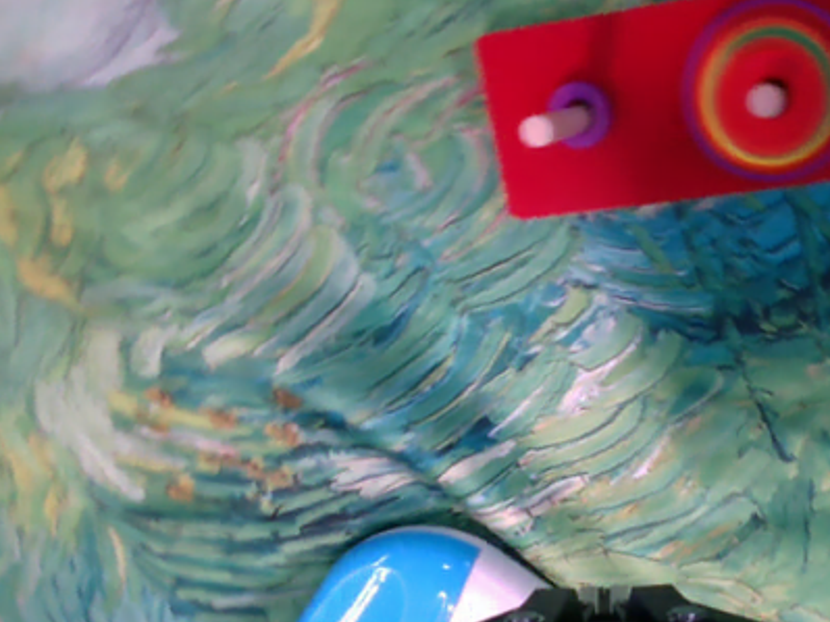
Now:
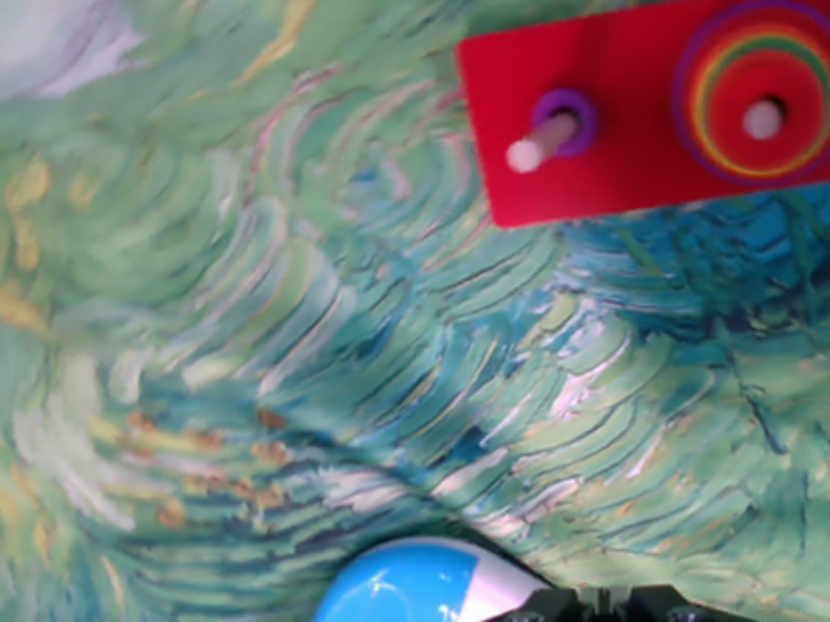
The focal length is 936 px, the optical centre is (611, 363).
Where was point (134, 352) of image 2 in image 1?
[157, 329]
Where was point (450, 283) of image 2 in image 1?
[467, 274]
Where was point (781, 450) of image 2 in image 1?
[787, 457]
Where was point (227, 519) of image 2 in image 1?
[236, 497]
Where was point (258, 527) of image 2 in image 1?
[266, 507]
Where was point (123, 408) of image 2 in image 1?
[143, 383]
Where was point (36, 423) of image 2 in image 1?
[58, 393]
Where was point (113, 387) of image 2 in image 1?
[135, 362]
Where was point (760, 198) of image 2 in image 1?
[770, 197]
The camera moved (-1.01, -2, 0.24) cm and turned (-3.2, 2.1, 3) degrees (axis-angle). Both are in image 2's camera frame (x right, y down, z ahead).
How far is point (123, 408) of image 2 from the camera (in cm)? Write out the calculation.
Match in image 1: (143, 383)
Lens distortion: small
Without the rotation = (143, 383) rotated by (3.2, -2.1, -3) degrees = (100, 356)
Shift in y = 356 - 408 = -52 px
Pixels from centre = 356 - 363 = -7 px
Depth = (focal length × move down - pixels from centre × move ahead) / shift = (936 × (-2) - (-7) × 0.24) / (-52) = (-1872 - (-1.68)) / (-52) = -1870.32 / (-52) = 36.0 cm
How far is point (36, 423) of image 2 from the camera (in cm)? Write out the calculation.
Match in image 1: (58, 393)
Lens distortion: small
Without the rotation = (58, 393) rotated by (3.2, -2.1, -3) degrees = (12, 371)
Shift in y = 371 - 423 = -52 px
Pixels from centre = 371 - 363 = 8 px
Depth = (focal length × move down - pixels from centre × move ahead) / shift = (936 × (-2) - 8 × 0.24) / (-52) = (-1872 - 1.92) / (-52) = -1873.92 / (-52) = 36.0 cm
